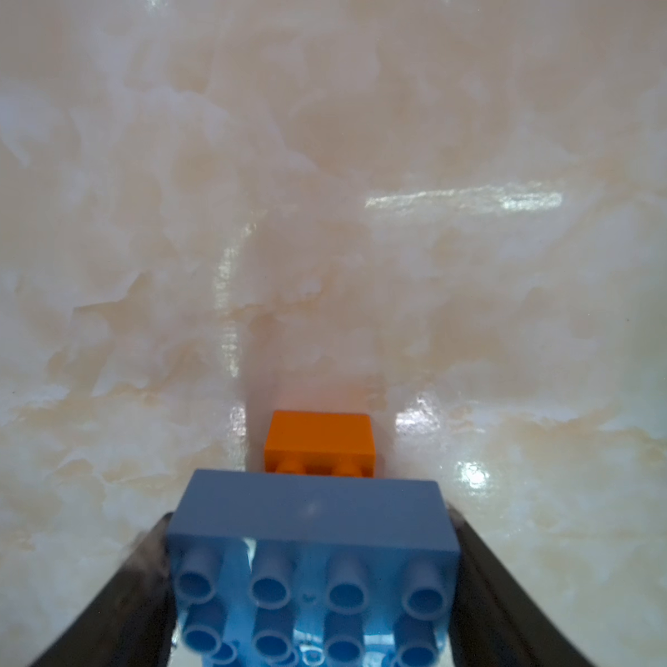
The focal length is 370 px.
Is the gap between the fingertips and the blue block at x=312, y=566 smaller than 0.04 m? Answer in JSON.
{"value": true}
